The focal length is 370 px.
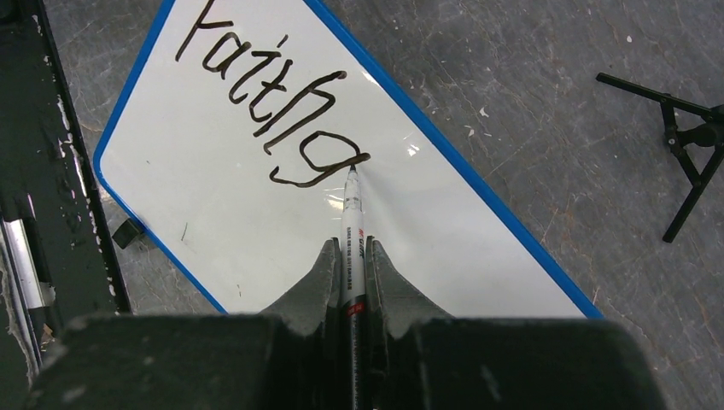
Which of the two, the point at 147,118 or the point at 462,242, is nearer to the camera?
the point at 462,242

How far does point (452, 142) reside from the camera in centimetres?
35.5

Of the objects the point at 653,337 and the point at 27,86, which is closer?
the point at 27,86

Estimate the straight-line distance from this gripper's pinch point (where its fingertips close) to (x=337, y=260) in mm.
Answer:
37

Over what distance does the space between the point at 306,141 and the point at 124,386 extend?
18.0 cm

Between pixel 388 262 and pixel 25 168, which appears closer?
pixel 388 262

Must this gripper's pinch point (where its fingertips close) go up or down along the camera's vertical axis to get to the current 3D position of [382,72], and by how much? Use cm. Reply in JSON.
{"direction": "up", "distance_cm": 8.1}

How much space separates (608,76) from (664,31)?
11.2 cm

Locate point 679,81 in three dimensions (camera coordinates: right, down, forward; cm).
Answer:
(35.9, -14.1, 41.2)

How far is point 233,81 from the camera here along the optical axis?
20.5 cm

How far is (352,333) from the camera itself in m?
0.09

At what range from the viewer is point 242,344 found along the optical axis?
0.03m

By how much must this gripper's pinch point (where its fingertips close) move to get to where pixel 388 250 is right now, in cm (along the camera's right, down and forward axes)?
(1.7, 0.8, 6.0)

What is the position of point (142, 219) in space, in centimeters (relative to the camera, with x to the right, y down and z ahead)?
(-16.2, 0.9, 27.3)

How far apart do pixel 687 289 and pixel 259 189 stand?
0.45 m

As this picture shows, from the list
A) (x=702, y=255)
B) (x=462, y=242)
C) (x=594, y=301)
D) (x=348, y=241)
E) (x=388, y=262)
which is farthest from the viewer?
(x=702, y=255)

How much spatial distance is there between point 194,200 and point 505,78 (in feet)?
1.03

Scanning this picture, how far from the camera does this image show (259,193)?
0.744ft

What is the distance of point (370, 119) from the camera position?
0.19 m

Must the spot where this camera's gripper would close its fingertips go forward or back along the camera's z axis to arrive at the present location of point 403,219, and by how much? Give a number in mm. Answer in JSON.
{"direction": "forward", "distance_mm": 50}

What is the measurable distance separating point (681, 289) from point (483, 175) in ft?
0.82

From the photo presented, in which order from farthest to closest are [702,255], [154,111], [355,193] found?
1. [702,255]
2. [154,111]
3. [355,193]

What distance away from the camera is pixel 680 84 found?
0.41 meters

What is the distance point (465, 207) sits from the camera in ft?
0.61

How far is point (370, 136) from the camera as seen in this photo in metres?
0.19

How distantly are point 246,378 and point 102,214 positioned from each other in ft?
1.09

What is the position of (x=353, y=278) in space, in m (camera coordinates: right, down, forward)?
(-0.002, 0.020, 0.101)
